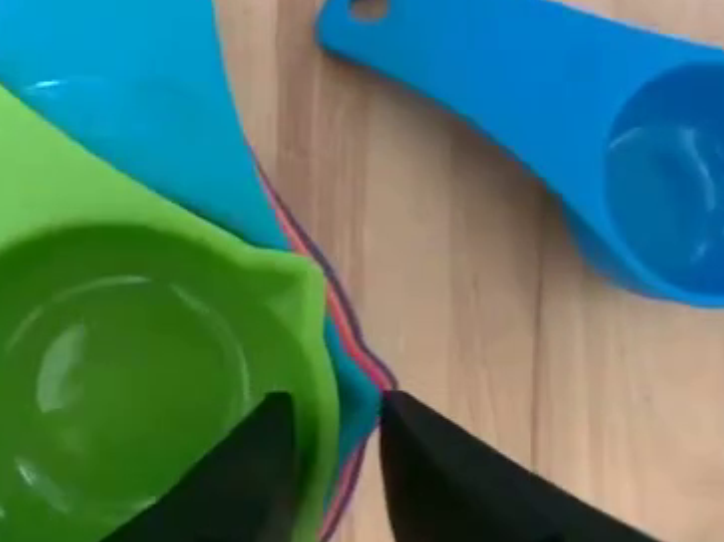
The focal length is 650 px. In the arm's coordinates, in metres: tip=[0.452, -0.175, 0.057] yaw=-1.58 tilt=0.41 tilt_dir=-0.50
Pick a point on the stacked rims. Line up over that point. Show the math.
Stacked rims: pixel (332, 389)
Spot straight below the gripper: (340, 432)
Error right in the picture ≈ -0.002 m
Error up in the picture ≈ 0.008 m
Picture right, in the arm's axes = (cos(yaw), sin(yaw)) = (cos(-1.58), sin(-1.58)) = (-0.009, -1.000)
Picture up, in the arm's axes = (-sin(yaw), cos(yaw)) = (1.000, -0.009)
Move = error right × picture right + error up × picture up = -0.002 × (-0.009, -1.000) + 0.008 × (1.000, -0.009) = (0.008, 0.002) m
Goal = tip + move = (0.452, -0.175) + (0.008, 0.002) = (0.460, -0.173) m
Length of the move = √(0.008² + 0.002²) = 0.008 m
Lined up already (within 0.02 m)? 0.008 < 0.02, so yes
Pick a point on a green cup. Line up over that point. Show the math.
Green cup: pixel (68, 371)
Spot straight below the gripper: (340, 432)
Error right in the picture ≈ -0.046 m
Error up in the picture ≈ 0.011 m
Picture right, in the arm's axes = (cos(yaw), sin(yaw)) = (cos(-1.58), sin(-1.58)) = (-0.009, -1.000)
Picture up, in the arm's axes = (-sin(yaw), cos(yaw)) = (1.000, -0.009)
Move = error right × picture right + error up × picture up = -0.046 × (-0.009, -1.000) + 0.011 × (1.000, -0.009) = (0.011, 0.046) m
Goal = tip + move = (0.452, -0.175) + (0.011, 0.046) = (0.463, -0.129) m
Length of the move = √(0.011² + 0.046²) = 0.047 m
Lined up already (within 0.02 m)? 0.047 ≥ 0.02, so no
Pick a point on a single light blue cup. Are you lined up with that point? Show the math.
Single light blue cup: pixel (693, 174)
Spot straight below the gripper: (340, 432)
Error right in the picture ≈ 0.112 m
Error up in the picture ≈ 0.059 m
Picture right, in the arm's axes = (cos(yaw), sin(yaw)) = (cos(-1.58), sin(-1.58)) = (-0.009, -1.000)
Picture up, in the arm's axes = (-sin(yaw), cos(yaw)) = (1.000, -0.009)
Move = error right × picture right + error up × picture up = 0.112 × (-0.009, -1.000) + 0.059 × (1.000, -0.009) = (0.058, -0.113) m
Goal = tip + move = (0.452, -0.175) + (0.058, -0.113) = (0.510, -0.288) m
Length of the move = √(0.058² + (-0.113)²) = 0.127 m
Lined up (within 0.02 m)? 0.127 ≥ 0.02, so no
